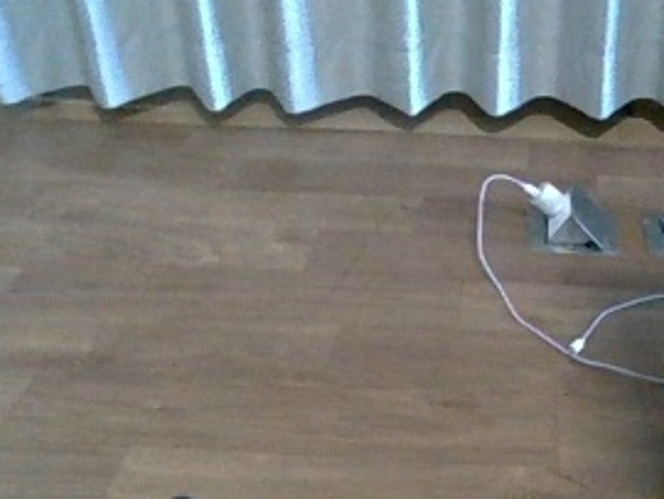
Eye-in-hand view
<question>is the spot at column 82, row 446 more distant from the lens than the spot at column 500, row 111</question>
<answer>no</answer>
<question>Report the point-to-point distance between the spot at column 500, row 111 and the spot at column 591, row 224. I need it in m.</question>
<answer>0.36</answer>
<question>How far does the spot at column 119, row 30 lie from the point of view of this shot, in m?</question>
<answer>1.63</answer>
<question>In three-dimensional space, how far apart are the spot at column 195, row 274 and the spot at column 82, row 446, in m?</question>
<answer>0.33</answer>
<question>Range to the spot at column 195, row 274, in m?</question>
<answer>1.26</answer>
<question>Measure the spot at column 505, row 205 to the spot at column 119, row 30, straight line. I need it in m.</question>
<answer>0.68</answer>
